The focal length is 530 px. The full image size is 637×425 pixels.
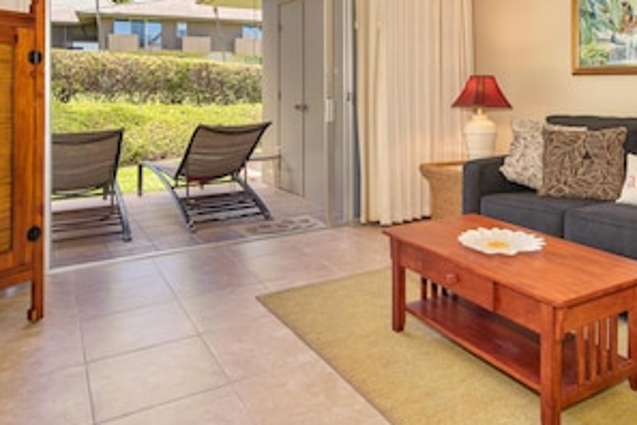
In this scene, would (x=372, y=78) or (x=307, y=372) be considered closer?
(x=307, y=372)

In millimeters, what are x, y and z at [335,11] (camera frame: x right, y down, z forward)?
(151, -1730, 4339)

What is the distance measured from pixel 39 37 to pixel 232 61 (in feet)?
15.4

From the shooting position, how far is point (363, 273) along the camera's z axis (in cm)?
326

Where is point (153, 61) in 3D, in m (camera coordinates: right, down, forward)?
(-2.08, -1.95, 6.63)

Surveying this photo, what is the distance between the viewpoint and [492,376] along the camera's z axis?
6.97ft

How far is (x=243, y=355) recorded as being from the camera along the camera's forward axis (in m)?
2.34

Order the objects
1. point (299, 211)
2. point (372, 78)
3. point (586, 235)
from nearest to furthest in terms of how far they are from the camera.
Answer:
point (586, 235)
point (372, 78)
point (299, 211)

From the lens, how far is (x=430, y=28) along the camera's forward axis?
4.22 m

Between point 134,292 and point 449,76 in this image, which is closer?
point 134,292

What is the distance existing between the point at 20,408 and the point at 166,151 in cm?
521

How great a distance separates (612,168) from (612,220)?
58cm

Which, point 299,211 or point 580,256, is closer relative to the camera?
point 580,256

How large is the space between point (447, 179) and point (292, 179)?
91.5 inches

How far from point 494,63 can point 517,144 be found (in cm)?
135

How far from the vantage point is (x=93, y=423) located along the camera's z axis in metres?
1.93

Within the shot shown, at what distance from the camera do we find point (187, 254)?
3.69 metres

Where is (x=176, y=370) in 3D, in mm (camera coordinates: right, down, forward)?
(-541, 581, 2242)

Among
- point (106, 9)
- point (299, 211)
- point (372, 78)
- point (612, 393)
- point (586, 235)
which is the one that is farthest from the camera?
point (106, 9)

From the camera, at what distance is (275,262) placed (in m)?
3.49

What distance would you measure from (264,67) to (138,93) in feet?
5.46

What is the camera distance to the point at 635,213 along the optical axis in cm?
256

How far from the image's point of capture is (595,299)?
1.76m
